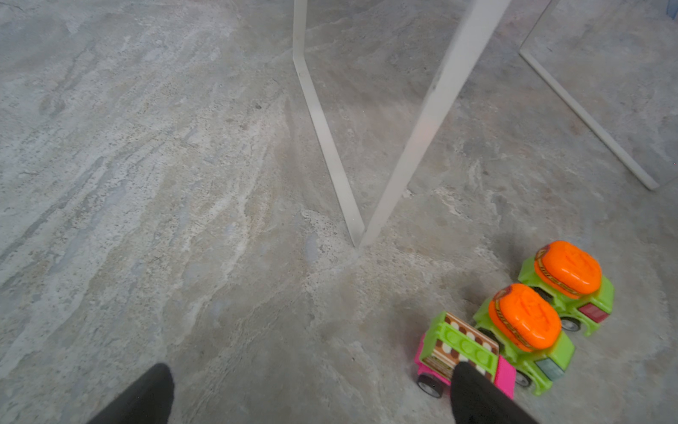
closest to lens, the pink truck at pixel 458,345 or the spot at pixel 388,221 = The pink truck at pixel 458,345.
